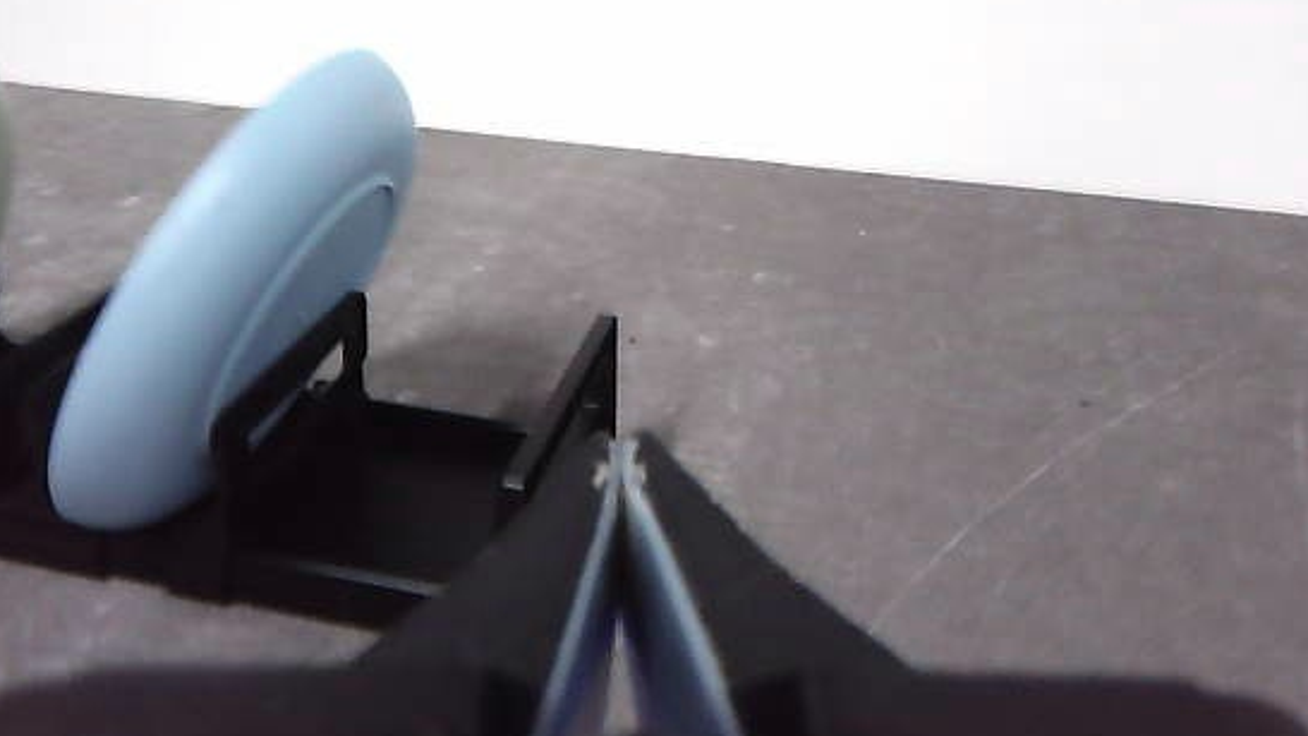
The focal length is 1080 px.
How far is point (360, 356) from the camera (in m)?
0.476
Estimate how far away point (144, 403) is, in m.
0.326
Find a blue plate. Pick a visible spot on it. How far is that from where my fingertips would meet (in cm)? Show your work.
Where the fingertips would meet: pixel (621, 459), depth ≈ 13.4 cm
Blue plate: pixel (281, 224), depth ≈ 33.5 cm
Ahead = object depth - fingertip depth = 33.5 - 13.4 = 20.1 cm
Right of the fingertips ≈ -10.6 cm
Down from the fingertips ≈ -3.4 cm
Total distance = √(ahead² + right² + down²) = √(20.1² + (-10.6)² + (-3.4)²) = 23.0 cm
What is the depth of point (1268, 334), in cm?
59.2
